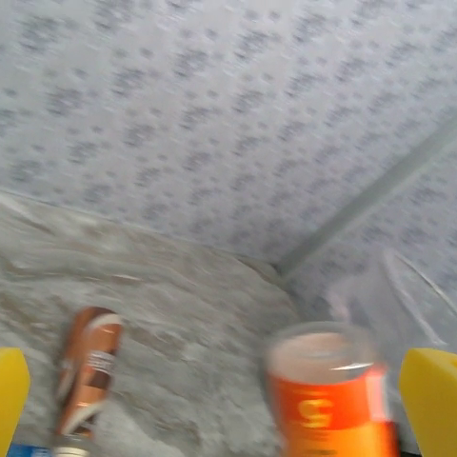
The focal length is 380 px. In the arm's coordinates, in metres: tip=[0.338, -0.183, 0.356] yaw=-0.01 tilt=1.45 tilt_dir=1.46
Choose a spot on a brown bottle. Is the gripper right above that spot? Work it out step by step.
Brown bottle: at (89, 367)
Going straight down, the gripper lands: below the picture
Error right in the picture ≈ 0.058 m
Error up in the picture ≈ 0.182 m
Picture right, in the arm's axes = (cos(yaw), sin(yaw)) = (cos(-0.01), sin(-0.01)) = (1.000, -0.010)
Picture up, in the arm's axes = (-sin(yaw), cos(yaw)) = (0.010, 1.000)
Move = error right * picture right + error up * picture up = 0.058 * (1.000, -0.010) + 0.182 * (0.010, 1.000) = (0.060, 0.181) m
New position = tip + move = (0.338, -0.183) + (0.060, 0.181) = (0.398, -0.002) m
Length of the move = sqrt(0.060^2 + 0.181^2) = 0.191 m
Lined up (within 0.02 m)? 0.191 >= 0.02, so no
